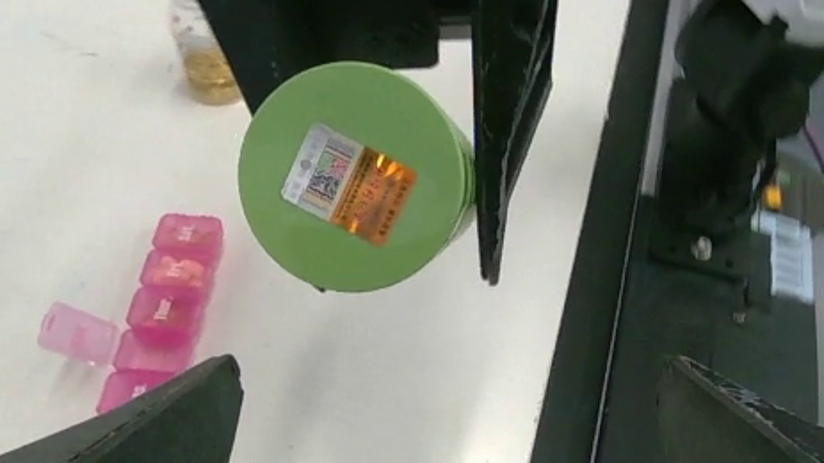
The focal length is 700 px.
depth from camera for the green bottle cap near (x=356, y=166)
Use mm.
About 151 millimeters

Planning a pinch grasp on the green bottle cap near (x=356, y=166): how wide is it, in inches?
About 1.9 inches

